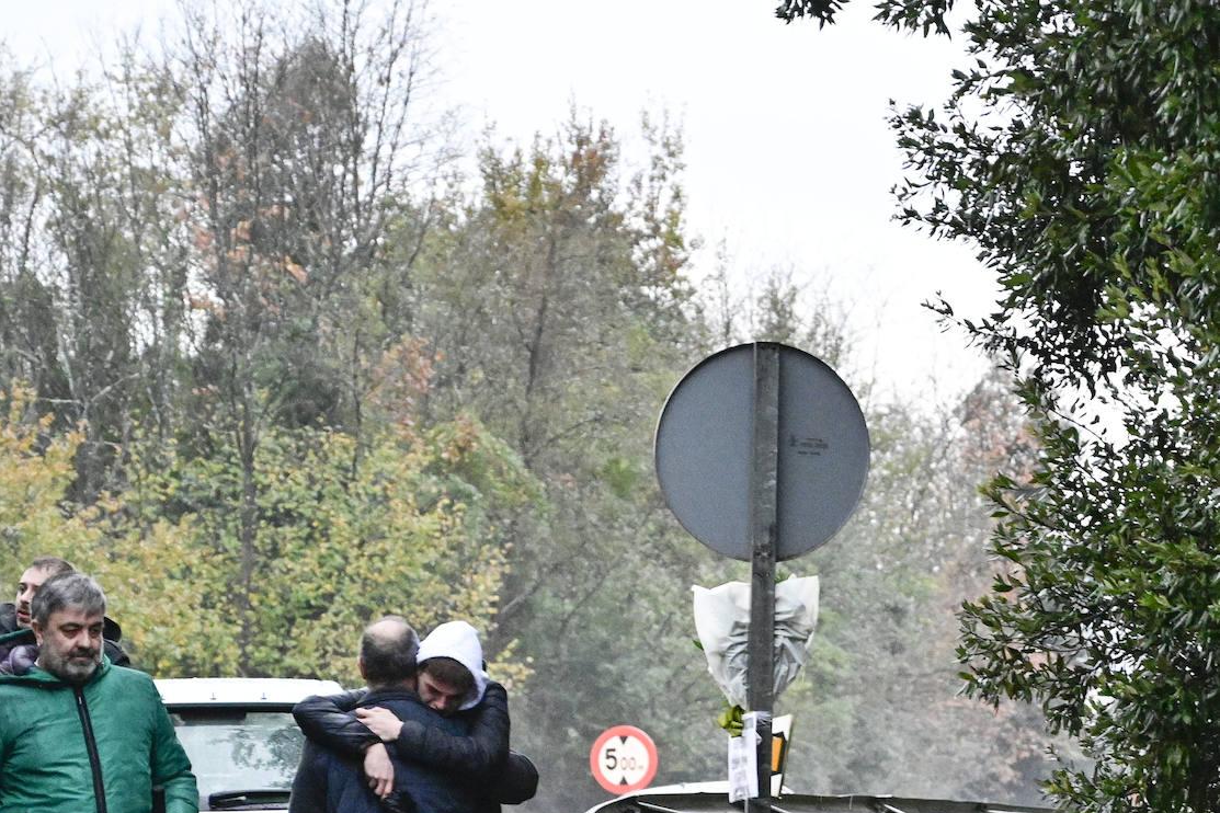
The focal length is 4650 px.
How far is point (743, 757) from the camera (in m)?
20.078
